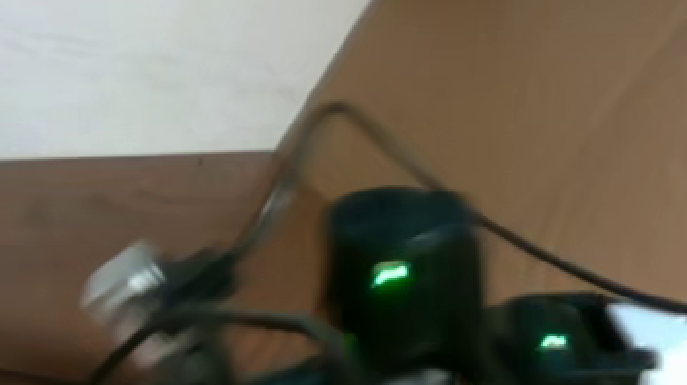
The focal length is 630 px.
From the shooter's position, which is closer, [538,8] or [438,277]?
[438,277]

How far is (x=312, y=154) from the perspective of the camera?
116.4 centimetres

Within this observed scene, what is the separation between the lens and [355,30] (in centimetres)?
110.7

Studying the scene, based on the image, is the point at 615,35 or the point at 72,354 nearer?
the point at 72,354

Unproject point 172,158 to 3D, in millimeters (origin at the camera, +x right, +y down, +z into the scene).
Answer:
(-246, -48, 946)

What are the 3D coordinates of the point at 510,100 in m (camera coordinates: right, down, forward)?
(0.267, -0.146, 0.992)

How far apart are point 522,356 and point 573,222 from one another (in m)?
0.741

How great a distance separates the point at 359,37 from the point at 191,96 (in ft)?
1.113

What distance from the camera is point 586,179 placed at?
37.30 inches

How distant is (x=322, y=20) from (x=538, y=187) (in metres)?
0.434

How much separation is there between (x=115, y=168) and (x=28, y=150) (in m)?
0.121

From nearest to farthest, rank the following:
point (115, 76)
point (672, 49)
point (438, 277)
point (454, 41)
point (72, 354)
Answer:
point (438, 277)
point (72, 354)
point (115, 76)
point (672, 49)
point (454, 41)

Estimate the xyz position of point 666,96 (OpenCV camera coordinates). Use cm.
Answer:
(46.7, -13.9, 88.2)

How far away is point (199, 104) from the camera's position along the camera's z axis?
0.924 m

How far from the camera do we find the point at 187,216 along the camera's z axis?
840mm

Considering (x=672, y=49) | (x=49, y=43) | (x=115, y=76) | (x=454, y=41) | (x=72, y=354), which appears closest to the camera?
(x=72, y=354)

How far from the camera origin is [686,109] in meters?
0.872

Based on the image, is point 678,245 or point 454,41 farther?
point 454,41

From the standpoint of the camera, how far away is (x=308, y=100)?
115.4 centimetres

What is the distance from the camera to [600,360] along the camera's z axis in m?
0.268

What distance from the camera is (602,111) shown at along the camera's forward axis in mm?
928

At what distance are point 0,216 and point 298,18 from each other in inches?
20.14

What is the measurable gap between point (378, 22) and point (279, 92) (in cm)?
20.6
